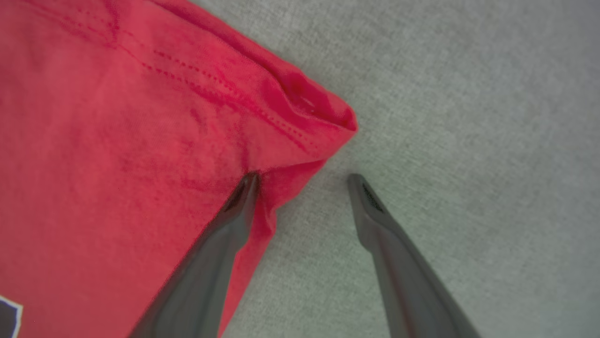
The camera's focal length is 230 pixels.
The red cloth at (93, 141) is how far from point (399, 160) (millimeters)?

134 millimeters

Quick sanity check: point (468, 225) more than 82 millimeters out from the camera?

Yes

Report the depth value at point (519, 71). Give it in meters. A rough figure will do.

0.10 meters

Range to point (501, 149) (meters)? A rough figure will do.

0.10 meters

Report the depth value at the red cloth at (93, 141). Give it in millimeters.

97 millimeters

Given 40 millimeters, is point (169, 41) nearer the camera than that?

No

